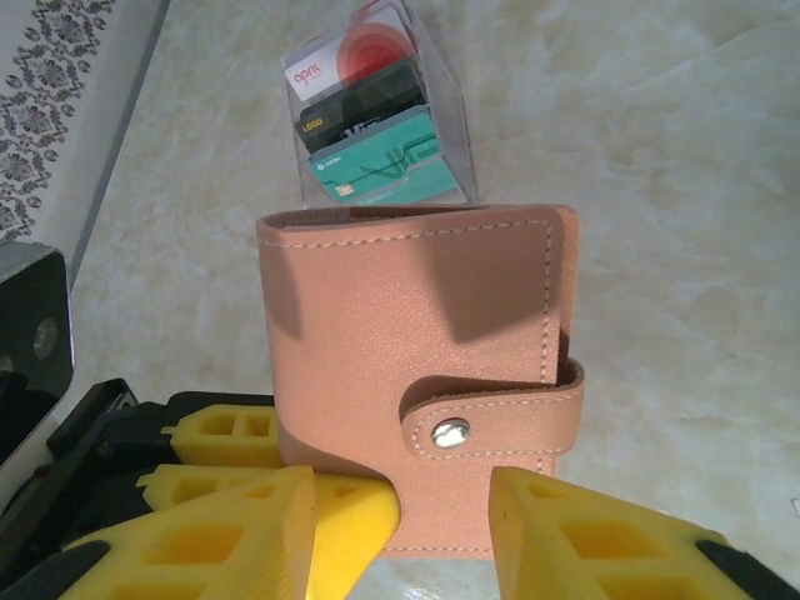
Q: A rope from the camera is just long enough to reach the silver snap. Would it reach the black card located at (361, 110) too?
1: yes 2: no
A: 2
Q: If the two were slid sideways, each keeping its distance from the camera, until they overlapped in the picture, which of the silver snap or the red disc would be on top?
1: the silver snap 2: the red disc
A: 1
